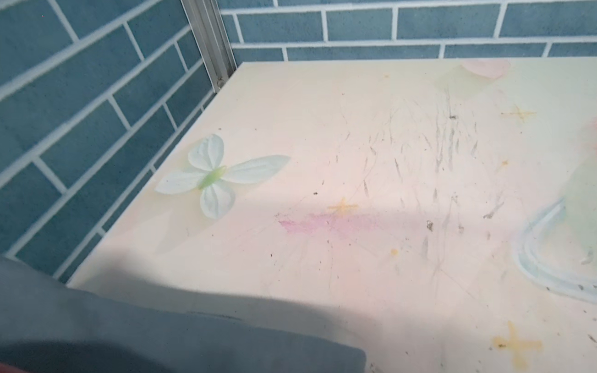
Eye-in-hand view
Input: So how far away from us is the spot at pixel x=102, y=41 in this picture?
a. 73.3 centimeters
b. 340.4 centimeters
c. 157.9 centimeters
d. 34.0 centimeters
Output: d.
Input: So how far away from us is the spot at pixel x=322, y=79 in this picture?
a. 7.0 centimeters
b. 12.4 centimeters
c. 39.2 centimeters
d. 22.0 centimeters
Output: c.
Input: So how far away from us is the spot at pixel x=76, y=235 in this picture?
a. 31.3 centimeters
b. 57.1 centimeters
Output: a.
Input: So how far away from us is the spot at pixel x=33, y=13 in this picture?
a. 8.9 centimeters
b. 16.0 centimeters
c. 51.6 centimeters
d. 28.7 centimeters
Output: d.
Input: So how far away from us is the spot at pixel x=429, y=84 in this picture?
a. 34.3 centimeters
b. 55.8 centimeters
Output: a.
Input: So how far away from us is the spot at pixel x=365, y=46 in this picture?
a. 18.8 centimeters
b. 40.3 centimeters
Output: b.
